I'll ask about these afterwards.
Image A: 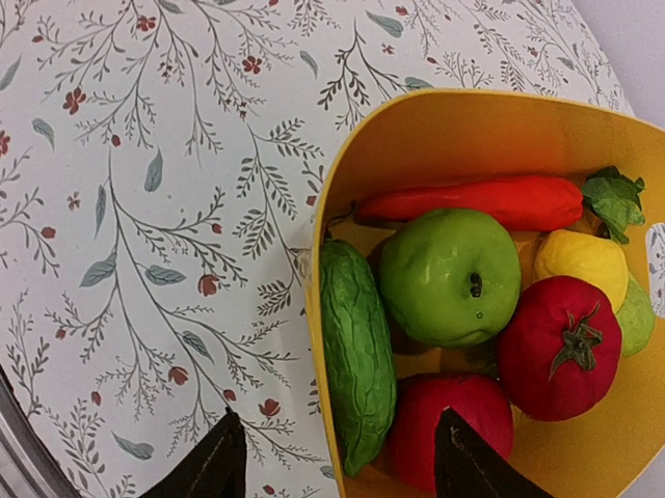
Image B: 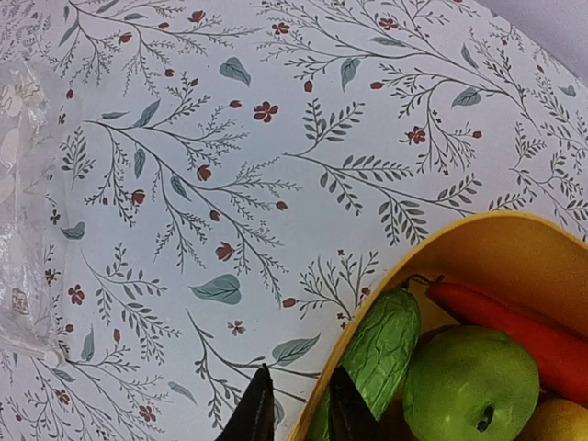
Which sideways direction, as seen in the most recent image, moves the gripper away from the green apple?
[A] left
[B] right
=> A
